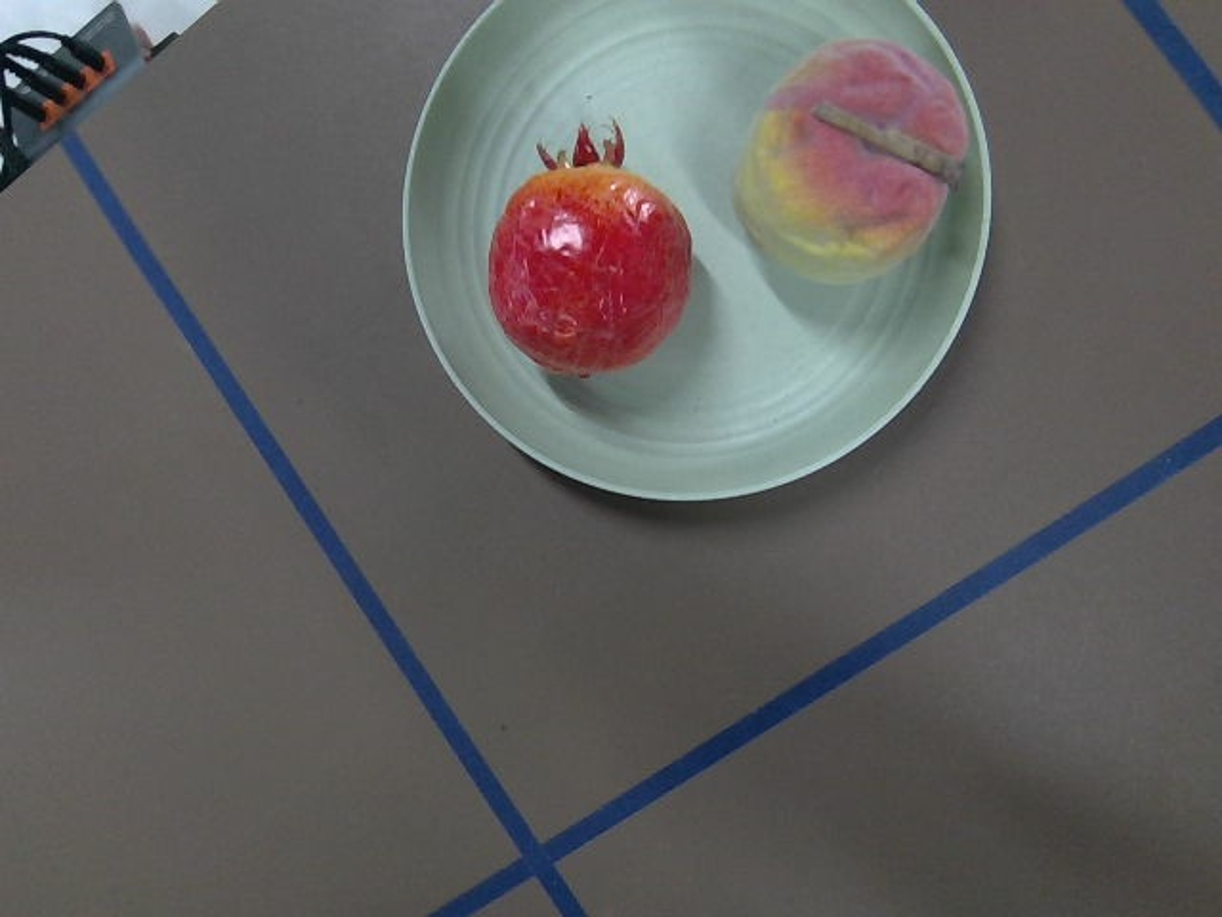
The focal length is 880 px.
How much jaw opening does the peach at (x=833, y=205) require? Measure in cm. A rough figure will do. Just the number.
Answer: 7
